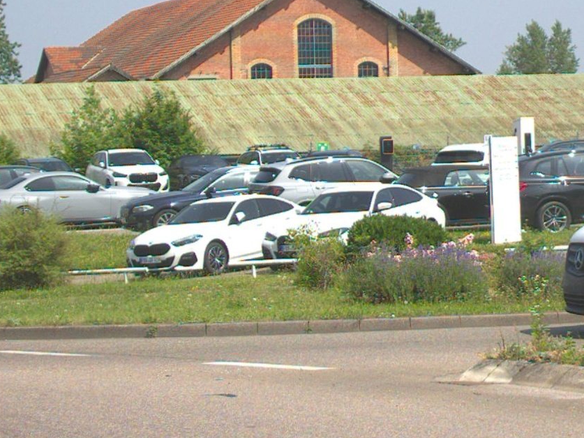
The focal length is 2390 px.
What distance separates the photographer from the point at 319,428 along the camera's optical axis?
556 inches

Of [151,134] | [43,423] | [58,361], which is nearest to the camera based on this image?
[43,423]

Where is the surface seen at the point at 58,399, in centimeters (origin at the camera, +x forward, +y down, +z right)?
(1627, 121, -157)

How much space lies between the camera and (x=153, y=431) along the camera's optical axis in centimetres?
1405

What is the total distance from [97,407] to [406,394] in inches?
84.9

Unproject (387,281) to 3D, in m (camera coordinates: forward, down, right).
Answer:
(26.06, 0.67, 1.05)

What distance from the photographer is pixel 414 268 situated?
2590 centimetres

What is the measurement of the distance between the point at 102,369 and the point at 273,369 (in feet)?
4.76

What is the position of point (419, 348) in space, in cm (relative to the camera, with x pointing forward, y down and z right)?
(2047, 110, 109)

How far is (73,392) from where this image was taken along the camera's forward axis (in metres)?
16.8

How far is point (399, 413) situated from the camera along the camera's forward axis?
15.0 m

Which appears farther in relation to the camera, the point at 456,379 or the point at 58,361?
the point at 58,361

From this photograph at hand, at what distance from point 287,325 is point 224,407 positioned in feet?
26.9

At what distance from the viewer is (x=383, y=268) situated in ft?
86.3

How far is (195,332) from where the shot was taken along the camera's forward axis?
2382 cm

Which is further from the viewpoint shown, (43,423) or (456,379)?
(456,379)

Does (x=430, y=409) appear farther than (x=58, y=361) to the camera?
No

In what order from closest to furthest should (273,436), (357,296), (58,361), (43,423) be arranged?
1. (273,436)
2. (43,423)
3. (58,361)
4. (357,296)

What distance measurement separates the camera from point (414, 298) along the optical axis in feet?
84.1

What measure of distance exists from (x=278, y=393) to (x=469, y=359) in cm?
315

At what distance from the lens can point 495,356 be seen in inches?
764

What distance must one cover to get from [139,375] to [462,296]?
7.93 m

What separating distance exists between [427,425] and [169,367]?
5084mm
